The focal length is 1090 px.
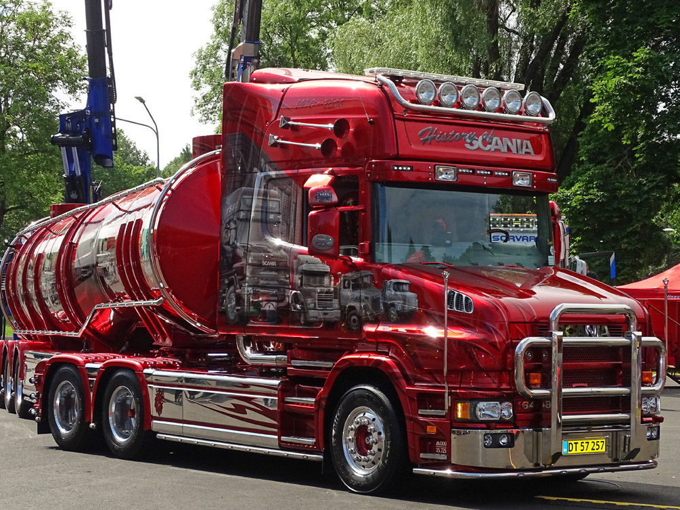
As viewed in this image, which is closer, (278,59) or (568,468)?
(568,468)

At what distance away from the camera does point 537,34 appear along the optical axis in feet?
113

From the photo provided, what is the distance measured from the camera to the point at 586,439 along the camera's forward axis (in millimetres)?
8941

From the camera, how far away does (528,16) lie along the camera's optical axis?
34.4 meters

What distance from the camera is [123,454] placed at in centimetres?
1247

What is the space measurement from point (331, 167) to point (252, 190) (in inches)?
49.3

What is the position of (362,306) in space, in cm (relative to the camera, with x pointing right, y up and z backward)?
(20, -45, -950)

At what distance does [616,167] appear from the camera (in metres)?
32.9

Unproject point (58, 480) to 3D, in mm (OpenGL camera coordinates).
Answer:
(-2690, -2157, -10418)

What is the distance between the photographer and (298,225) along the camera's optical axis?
400 inches

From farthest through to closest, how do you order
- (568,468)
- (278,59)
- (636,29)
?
(278,59)
(636,29)
(568,468)

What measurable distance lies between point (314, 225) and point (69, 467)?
428 cm

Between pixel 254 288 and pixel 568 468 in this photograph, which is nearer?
pixel 568 468

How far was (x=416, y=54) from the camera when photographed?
116ft

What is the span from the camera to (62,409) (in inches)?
545

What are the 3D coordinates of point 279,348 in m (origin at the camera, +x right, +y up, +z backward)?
(-0.60, -0.92, -10.77)

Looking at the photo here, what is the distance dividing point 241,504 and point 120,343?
588 centimetres

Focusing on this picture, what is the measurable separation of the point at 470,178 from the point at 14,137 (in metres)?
54.6

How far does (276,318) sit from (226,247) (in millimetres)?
1191

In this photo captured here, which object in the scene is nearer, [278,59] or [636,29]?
[636,29]

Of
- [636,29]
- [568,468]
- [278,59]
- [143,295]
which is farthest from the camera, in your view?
[278,59]

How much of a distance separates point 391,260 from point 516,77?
89.4ft

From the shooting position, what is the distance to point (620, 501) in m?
9.29
